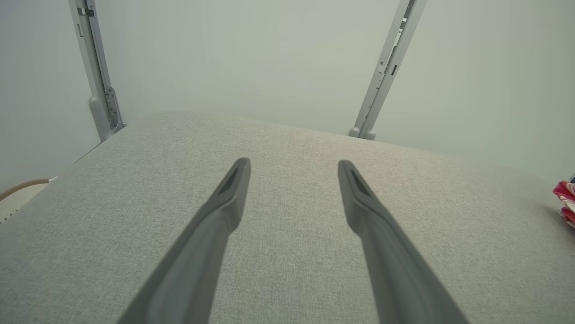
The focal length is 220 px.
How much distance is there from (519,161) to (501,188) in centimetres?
73.5

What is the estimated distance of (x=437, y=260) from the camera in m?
0.268

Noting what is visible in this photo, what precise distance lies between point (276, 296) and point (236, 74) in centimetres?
75.3

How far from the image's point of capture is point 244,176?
0.094 metres

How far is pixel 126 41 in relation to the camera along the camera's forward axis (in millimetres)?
742

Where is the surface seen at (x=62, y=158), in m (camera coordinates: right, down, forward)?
(-0.695, 0.012, 0.641)

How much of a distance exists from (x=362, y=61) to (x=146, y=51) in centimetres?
77.0

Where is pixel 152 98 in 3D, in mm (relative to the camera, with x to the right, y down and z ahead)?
(-540, -227, 863)

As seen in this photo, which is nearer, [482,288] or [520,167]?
[482,288]

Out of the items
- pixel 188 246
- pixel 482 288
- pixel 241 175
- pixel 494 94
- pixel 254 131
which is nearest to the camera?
pixel 188 246

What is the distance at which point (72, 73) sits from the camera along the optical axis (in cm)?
62.0

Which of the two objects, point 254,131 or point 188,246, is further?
point 254,131

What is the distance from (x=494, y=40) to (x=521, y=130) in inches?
15.98

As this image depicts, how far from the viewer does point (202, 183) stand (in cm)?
31.1

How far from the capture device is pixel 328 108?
0.863 m

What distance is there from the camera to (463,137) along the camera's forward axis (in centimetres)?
87.8

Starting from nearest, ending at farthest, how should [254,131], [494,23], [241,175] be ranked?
[241,175]
[254,131]
[494,23]

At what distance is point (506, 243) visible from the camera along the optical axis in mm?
310

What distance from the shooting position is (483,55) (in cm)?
71.6

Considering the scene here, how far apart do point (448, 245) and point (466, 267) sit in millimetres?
30

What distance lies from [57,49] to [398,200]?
0.906 meters

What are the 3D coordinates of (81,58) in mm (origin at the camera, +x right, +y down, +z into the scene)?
(-634, -296, 638)

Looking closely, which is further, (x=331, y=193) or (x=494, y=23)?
(x=494, y=23)
